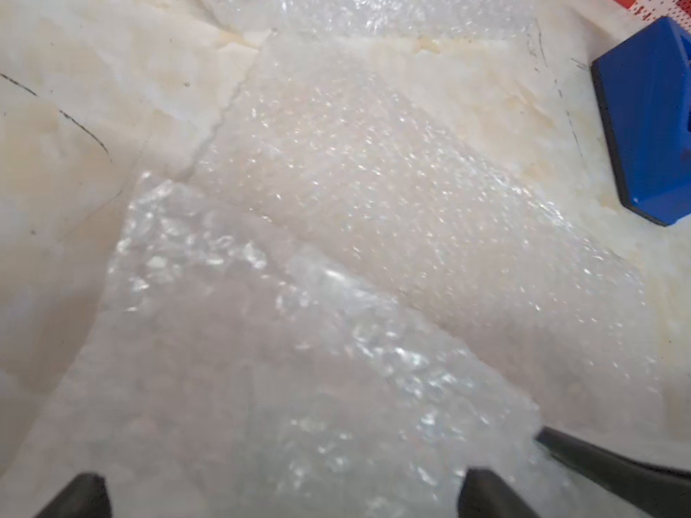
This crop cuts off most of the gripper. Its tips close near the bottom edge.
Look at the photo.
Query: How would the gripper need to translate, in its own coordinates, for its tips to touch the bubble wrap at (x=325, y=153) in mm?
Result: 23 mm to the right, 10 mm up and 173 mm forward to get there.
